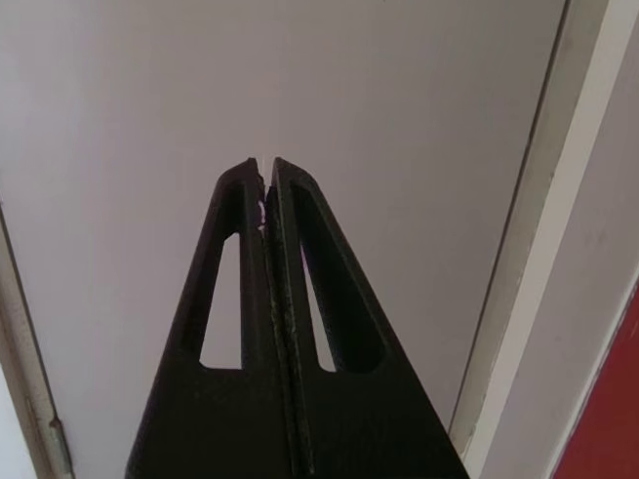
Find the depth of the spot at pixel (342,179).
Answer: around 630 millimeters
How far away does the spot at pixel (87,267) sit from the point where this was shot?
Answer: around 655 millimeters
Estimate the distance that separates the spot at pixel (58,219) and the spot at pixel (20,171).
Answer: around 64 millimeters
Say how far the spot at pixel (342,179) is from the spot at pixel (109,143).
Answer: around 228 millimeters
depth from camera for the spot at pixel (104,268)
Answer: around 658 millimeters
